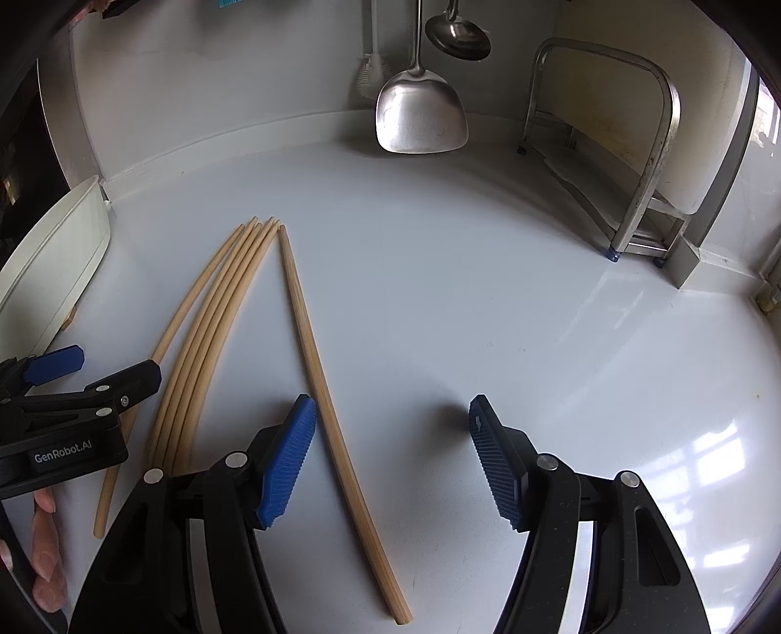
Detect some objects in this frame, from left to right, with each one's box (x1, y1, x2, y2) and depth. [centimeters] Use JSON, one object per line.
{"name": "wooden chopstick", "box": [147, 218, 259, 468], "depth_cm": 10.8}
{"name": "wooden chopstick", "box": [279, 225, 413, 625], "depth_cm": 7.9}
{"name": "metal ladle", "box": [375, 0, 468, 154], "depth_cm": 23.4}

